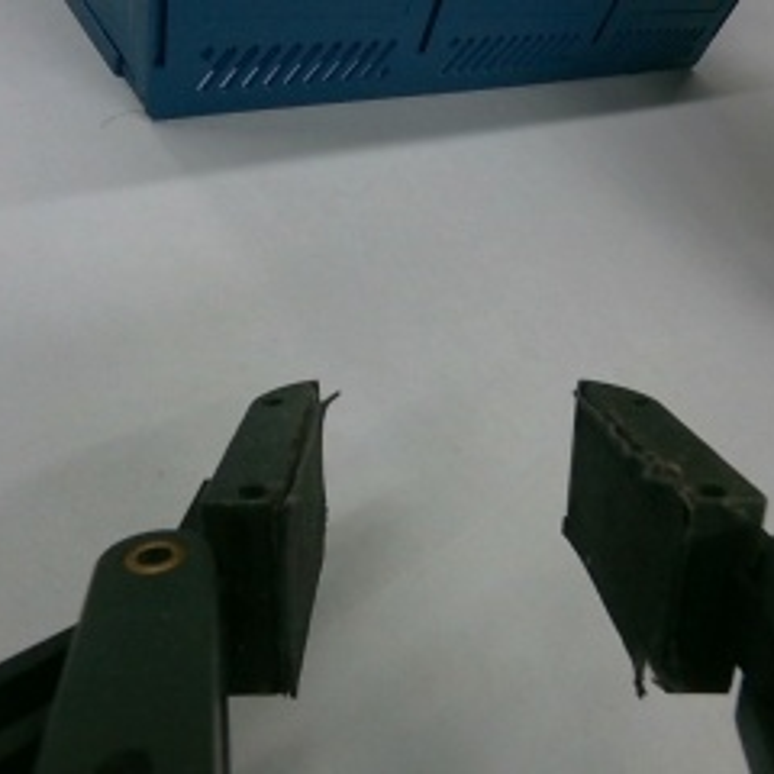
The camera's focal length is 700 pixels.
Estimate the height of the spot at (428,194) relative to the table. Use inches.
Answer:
Its height is 0 in.
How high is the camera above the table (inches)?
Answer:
It's 5 in up.
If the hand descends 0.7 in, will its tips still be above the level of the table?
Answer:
Yes.
